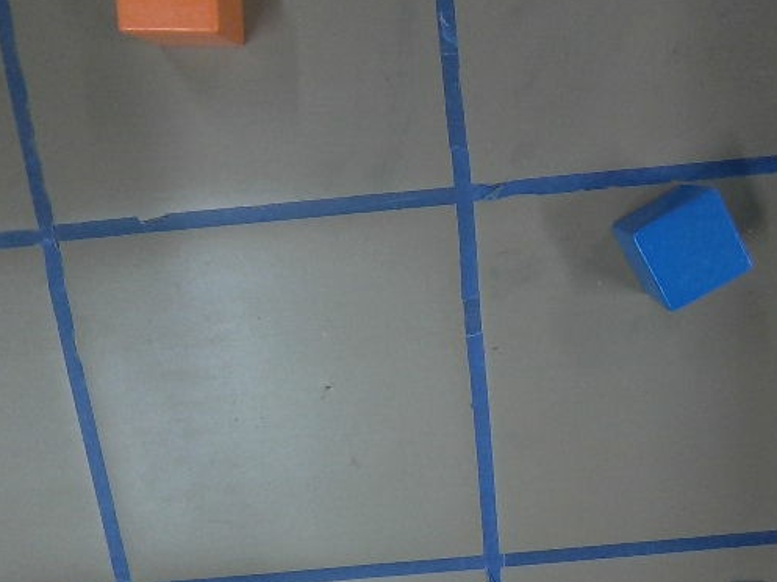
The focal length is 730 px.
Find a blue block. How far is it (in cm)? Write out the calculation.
Position in the image: (683, 246)
Endpoints: (658, 199), (708, 291)
Apparent size = sqrt((708 - 658)**2 + (291 - 199)**2) = 105 px
True size ~ 5.9 cm
Depth = focal length * true size / apparent size = 730 * 5.9 / 105 = 41.0 cm
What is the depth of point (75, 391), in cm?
45.0
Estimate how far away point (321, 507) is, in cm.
47.0
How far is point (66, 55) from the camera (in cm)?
40.3
